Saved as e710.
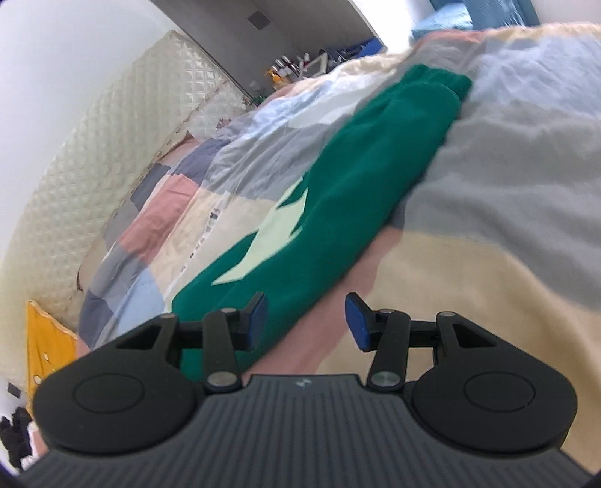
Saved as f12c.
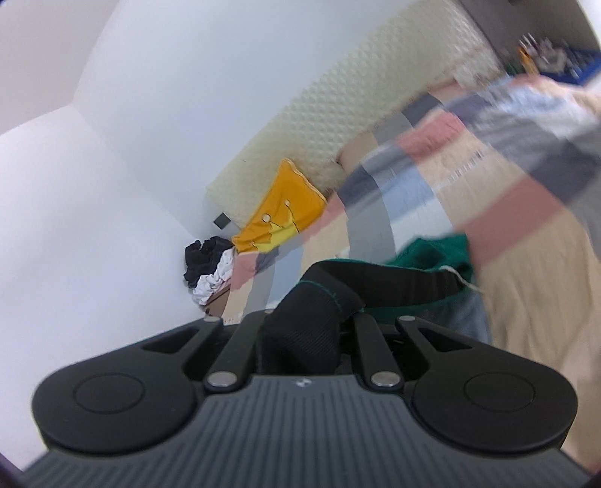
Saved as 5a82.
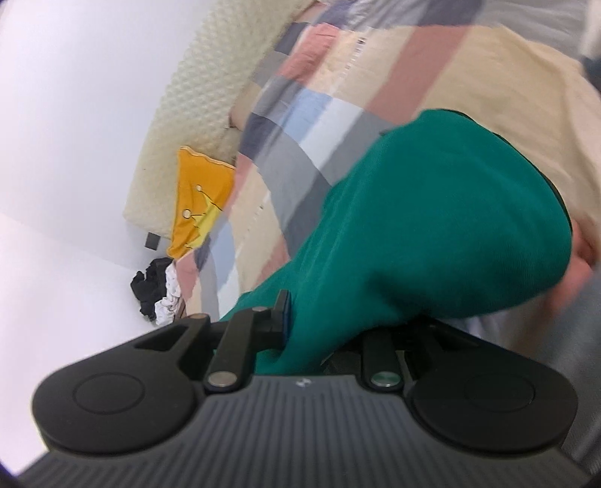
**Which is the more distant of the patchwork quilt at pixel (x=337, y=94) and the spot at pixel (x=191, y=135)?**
the spot at pixel (x=191, y=135)

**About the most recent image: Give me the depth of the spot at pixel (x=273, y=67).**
991 mm

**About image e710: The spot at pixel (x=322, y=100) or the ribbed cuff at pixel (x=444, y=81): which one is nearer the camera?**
the ribbed cuff at pixel (x=444, y=81)

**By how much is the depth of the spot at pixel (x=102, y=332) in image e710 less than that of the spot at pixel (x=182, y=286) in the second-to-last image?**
1168 mm

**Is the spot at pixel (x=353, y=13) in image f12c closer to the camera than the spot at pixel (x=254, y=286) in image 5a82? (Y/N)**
N

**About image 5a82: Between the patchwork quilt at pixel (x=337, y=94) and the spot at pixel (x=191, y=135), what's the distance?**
854 mm

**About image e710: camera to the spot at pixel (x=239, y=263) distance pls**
337 mm

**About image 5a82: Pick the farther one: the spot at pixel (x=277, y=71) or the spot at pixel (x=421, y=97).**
the spot at pixel (x=277, y=71)

